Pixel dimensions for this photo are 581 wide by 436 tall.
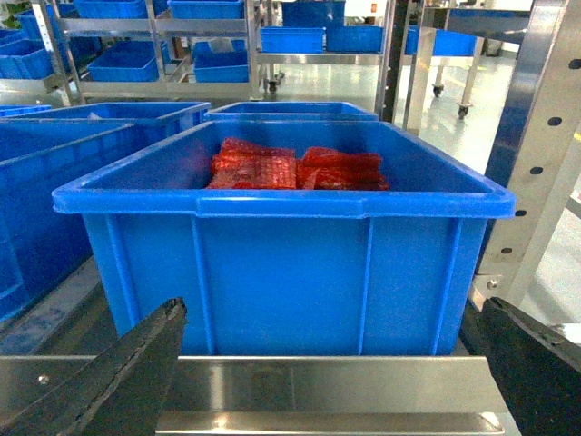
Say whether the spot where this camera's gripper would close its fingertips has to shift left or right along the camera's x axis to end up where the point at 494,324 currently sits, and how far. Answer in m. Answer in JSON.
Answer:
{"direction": "right", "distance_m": 0.043}

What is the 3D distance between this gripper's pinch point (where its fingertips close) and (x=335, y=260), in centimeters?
19.0

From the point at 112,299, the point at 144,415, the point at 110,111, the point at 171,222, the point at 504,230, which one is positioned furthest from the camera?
the point at 110,111

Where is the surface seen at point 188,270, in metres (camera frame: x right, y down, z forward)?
(-0.087, 0.036, 0.298)

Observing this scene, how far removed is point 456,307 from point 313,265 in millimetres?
131

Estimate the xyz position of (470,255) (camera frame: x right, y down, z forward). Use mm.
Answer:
(139, 24, 289)

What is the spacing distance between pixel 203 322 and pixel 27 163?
11.25 inches

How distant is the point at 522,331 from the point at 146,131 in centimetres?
76.8

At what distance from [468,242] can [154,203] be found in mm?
240

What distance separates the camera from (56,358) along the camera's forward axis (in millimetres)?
317

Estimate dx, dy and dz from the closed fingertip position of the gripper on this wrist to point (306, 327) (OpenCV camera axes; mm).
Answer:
(1, 66, 219)

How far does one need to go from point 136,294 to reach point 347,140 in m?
0.51

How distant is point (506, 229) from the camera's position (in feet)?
1.31

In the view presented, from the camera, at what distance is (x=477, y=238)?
0.927ft

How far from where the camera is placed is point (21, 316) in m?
0.41

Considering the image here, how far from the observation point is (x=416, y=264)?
0.29 meters

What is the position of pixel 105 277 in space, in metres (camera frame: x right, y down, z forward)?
(-0.160, 0.043, 0.307)

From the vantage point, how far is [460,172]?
32.3cm

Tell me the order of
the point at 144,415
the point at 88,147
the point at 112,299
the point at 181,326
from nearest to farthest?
the point at 144,415 → the point at 181,326 → the point at 112,299 → the point at 88,147

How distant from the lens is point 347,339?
325mm

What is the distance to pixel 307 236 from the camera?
28.0 centimetres

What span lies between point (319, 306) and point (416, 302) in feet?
0.27

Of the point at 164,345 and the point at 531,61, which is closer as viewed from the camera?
the point at 164,345

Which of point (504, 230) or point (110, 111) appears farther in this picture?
point (110, 111)

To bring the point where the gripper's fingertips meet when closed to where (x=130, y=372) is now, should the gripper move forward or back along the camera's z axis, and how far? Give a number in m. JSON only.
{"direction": "back", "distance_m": 0.030}

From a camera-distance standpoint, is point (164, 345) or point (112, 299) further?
point (112, 299)

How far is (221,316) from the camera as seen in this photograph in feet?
1.04
